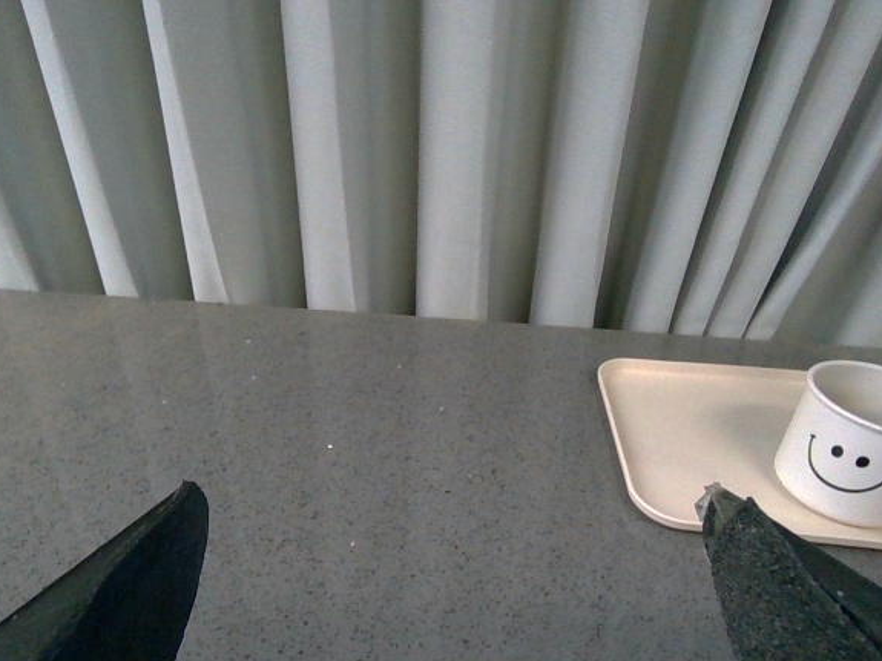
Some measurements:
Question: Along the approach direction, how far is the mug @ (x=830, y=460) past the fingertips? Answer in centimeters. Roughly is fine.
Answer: 25 cm

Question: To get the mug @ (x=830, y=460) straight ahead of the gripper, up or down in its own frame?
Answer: Down

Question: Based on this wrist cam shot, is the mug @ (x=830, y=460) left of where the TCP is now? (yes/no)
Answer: No

